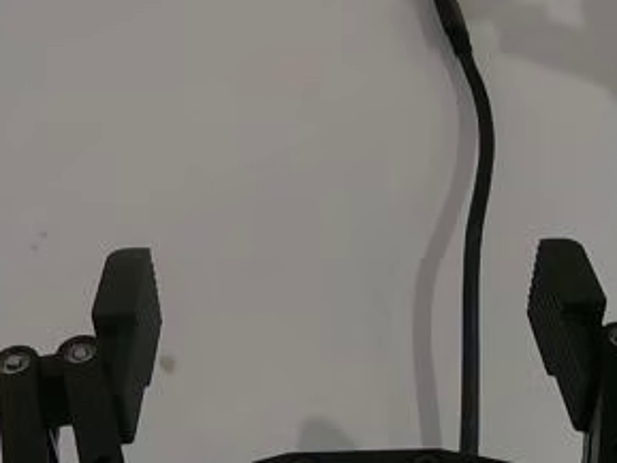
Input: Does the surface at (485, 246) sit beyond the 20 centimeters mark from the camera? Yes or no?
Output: yes
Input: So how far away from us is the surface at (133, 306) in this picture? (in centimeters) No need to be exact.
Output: The camera is 16 centimeters from the surface at (133, 306).
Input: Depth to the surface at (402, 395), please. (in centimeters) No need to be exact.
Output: Maybe 25 centimeters.
